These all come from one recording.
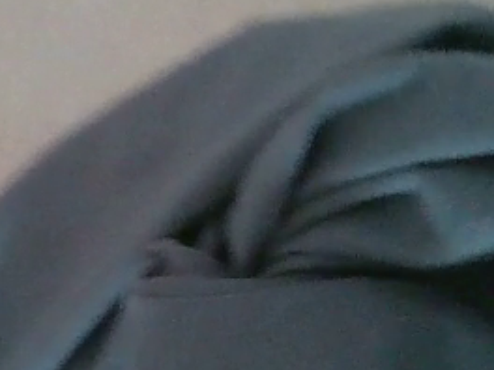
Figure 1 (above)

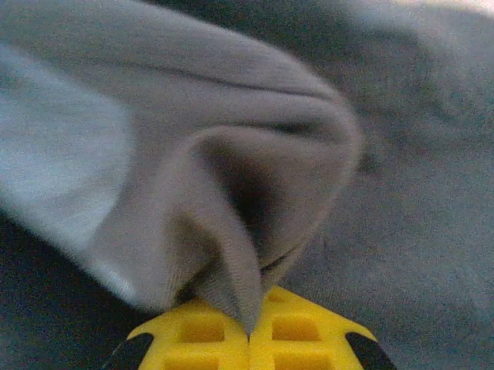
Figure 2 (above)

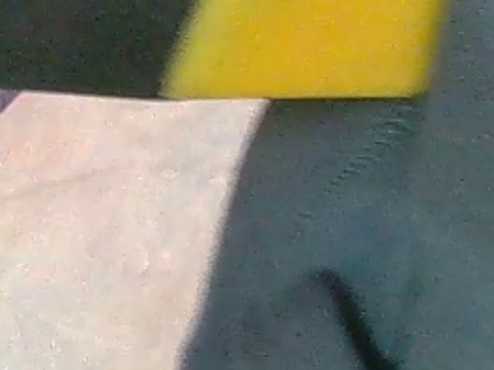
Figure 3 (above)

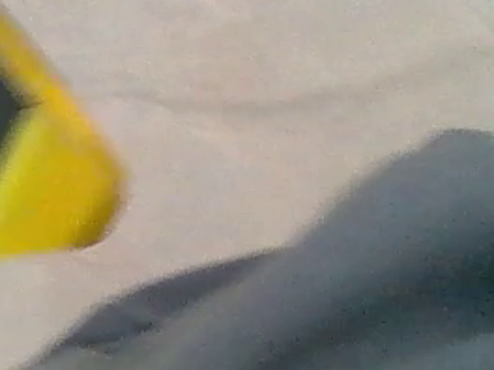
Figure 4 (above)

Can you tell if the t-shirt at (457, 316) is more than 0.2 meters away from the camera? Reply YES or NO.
YES
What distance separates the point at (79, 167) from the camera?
approximately 0.142 meters
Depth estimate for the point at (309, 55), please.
approximately 0.413 meters
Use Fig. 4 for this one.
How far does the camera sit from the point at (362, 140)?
approximately 0.373 meters
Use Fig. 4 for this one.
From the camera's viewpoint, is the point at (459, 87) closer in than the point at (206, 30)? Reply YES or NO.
YES
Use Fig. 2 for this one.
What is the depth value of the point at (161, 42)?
approximately 0.084 meters
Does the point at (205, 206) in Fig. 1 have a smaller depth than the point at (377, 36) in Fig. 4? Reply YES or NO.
YES
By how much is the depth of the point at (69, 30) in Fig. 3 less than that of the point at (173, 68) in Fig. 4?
0.355 meters
